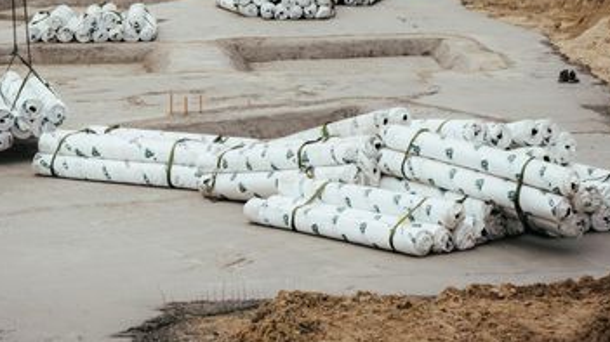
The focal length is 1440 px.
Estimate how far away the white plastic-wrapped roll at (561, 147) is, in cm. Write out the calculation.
Edge pixels: (562, 130), (562, 164)
Real size ≈ 35.2 cm
Size in pixels = 164 - 130 = 34 px
Depth = focal length * real size / size in pixels = 1440 * 35.2 / 34 = 1490.8 cm
